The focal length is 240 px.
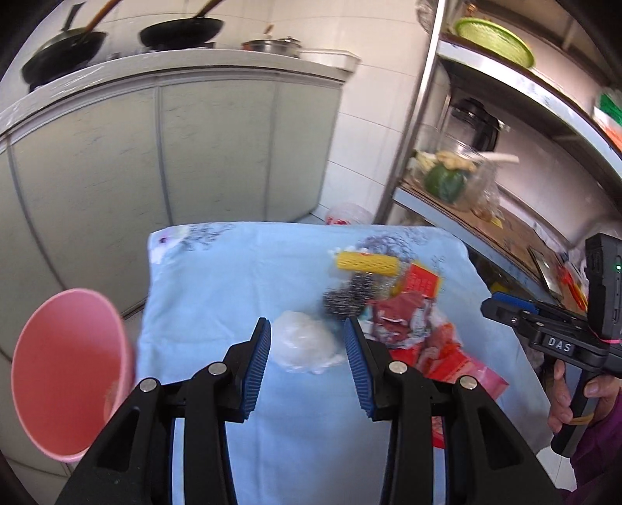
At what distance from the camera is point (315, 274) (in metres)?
0.314

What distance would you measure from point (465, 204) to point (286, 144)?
2.131ft

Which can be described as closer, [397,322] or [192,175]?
[397,322]

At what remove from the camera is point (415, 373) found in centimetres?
7.2

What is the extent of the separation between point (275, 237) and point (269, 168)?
0.585 m

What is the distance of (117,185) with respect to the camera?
42.5cm

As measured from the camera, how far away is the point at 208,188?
67.1 cm

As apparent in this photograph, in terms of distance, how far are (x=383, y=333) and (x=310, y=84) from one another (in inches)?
34.83

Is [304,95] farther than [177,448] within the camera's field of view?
Yes

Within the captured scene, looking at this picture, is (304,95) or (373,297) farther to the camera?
(304,95)

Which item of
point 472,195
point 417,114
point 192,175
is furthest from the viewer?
point 192,175

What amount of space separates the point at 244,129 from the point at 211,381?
2.456 ft

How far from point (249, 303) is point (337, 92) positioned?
98.3 centimetres

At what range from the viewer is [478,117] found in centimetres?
46.5

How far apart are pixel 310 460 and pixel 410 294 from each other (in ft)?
0.579

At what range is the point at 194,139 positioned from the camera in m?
0.534

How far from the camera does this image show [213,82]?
0.459 m

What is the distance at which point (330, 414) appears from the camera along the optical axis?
0.188m

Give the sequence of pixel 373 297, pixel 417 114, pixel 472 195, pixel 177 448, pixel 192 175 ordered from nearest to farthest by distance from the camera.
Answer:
pixel 177 448
pixel 373 297
pixel 417 114
pixel 472 195
pixel 192 175

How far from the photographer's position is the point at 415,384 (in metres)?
0.066

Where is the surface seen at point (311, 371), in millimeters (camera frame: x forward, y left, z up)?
(216, -3, -104)

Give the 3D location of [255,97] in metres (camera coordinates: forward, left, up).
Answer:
(0.590, 0.160, 0.507)

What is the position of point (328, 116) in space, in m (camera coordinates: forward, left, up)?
(0.893, -0.085, 0.634)
